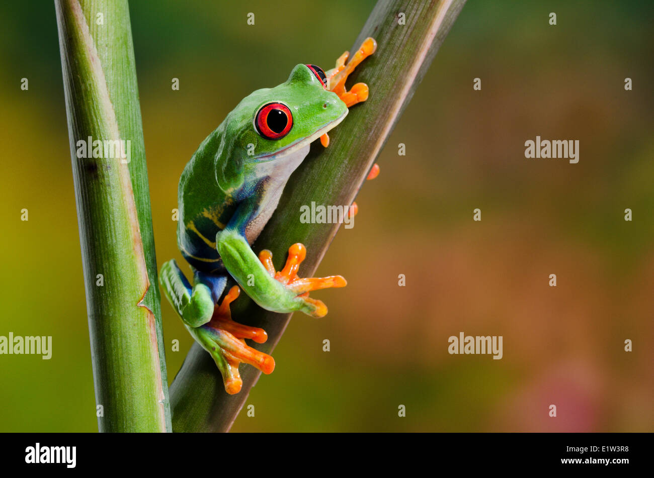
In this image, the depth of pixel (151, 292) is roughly 15 centimetres.
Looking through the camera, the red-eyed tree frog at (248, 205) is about 20 centimetres away.
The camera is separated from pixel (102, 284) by 15 centimetres.
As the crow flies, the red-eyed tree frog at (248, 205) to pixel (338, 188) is 5 centimetres.
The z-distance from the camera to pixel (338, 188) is 15 centimetres.
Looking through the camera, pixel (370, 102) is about 15 centimetres away.
